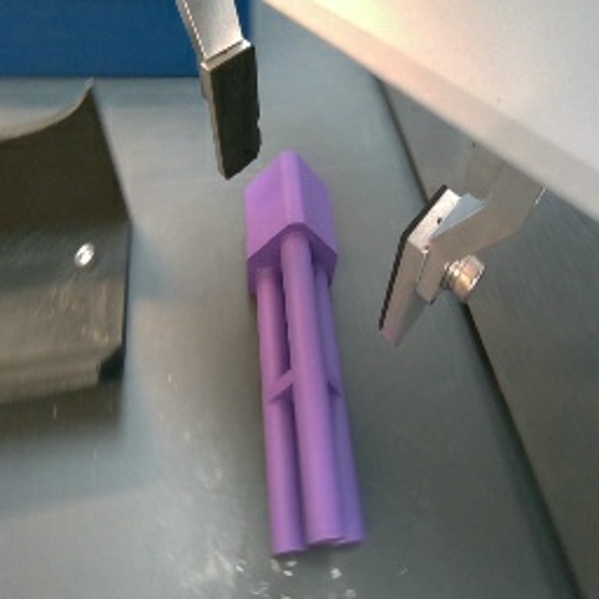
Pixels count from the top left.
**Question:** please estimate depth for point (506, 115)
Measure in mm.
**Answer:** approximately 61 mm

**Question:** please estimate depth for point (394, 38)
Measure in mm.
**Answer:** approximately 72 mm

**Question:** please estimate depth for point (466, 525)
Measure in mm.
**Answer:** approximately 178 mm

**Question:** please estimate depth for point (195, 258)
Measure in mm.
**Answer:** approximately 233 mm

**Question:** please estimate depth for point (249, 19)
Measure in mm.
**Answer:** approximately 294 mm

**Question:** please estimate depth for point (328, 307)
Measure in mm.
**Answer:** approximately 205 mm

